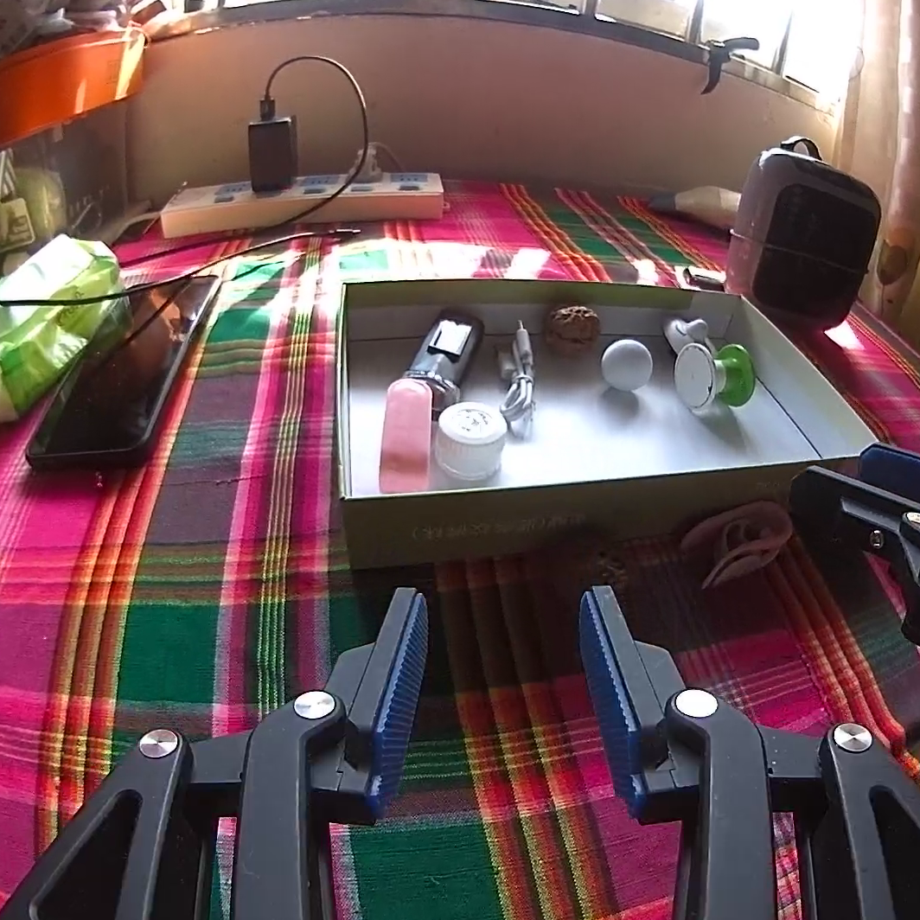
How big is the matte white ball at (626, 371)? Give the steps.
Physical size ≈ 2.7 cm
Edges: (626, 338), (626, 392)
Size in the image = 392 − 338 = 54 px
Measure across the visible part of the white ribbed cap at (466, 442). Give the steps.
Physical size ≈ 2.6 cm
Edges: (434, 434), (502, 451)
Size in the image = √((502 − 434)² + (451 − 434)²) = 70 px
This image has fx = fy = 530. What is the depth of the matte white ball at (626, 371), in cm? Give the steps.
Depth = focal length × physical size / size in the image = 530 × 2.7 / 54 = 26.5 cm
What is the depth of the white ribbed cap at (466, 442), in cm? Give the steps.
Depth = focal length × physical size / size in the image = 530 × 2.6 / 70 = 19.7 cm
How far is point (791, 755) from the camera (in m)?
0.067
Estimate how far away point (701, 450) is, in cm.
24.1
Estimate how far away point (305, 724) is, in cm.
7.3
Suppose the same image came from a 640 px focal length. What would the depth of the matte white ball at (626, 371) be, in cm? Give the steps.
Depth = focal length × physical size / size in the image = 640 × 2.7 / 54 = 32.0 cm
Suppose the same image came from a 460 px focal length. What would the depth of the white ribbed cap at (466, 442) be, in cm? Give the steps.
Depth = focal length × physical size / size in the image = 460 × 2.6 / 70 = 17.1 cm
